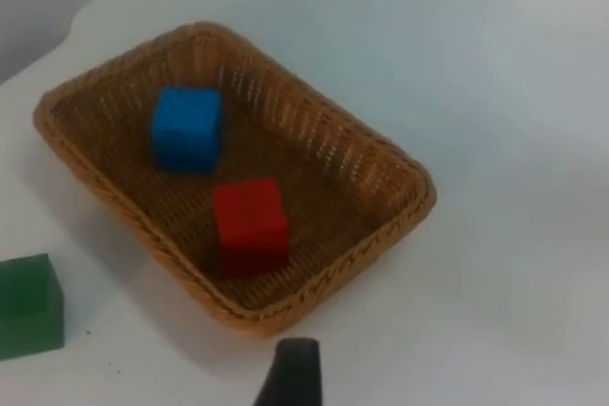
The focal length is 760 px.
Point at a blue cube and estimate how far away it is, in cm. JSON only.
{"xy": [188, 117], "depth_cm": 60.7}
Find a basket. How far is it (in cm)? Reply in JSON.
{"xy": [355, 193], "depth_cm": 61.1}
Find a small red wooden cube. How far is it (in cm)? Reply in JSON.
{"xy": [247, 207], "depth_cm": 54.5}
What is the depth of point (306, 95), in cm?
62.4
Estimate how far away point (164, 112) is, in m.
0.610
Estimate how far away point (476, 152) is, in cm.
66.4
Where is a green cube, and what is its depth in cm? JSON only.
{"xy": [17, 302], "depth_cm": 50.8}
